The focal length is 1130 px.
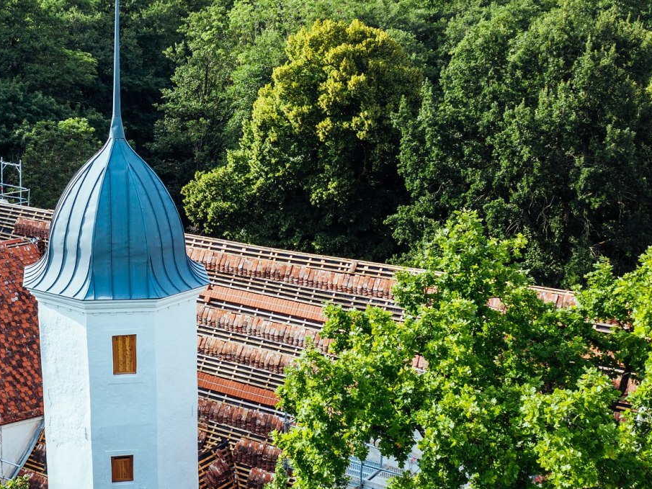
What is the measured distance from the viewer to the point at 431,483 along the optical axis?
2143 centimetres

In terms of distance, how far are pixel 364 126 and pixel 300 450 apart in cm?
2743

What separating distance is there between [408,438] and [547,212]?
23.2 m

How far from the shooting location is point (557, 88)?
43.4 m

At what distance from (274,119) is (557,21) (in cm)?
1251

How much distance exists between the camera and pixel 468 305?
22.3 meters

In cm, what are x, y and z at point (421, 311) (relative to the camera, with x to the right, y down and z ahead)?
(192, 137, 2343)

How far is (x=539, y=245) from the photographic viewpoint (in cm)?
4338

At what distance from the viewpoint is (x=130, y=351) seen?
23.5 metres

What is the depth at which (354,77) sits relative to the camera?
47.6 metres

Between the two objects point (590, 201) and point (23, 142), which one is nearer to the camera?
point (590, 201)

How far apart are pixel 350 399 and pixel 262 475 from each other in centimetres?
716

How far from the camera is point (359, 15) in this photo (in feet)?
195

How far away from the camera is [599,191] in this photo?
42.1 m

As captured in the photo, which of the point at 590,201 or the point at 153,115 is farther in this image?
the point at 153,115

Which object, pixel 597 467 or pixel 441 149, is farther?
pixel 441 149

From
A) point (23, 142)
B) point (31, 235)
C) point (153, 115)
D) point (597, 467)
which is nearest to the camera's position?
point (597, 467)

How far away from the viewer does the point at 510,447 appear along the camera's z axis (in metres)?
21.3

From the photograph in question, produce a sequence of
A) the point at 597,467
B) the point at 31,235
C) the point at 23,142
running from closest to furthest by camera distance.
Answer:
1. the point at 597,467
2. the point at 31,235
3. the point at 23,142

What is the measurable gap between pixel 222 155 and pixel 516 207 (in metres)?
22.4

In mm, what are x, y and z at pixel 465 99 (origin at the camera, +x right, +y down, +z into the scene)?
(5483, -5793, 45812)

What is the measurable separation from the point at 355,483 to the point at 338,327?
17.4ft

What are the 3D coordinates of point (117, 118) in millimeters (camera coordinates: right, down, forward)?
(-4410, -2682, 23654)
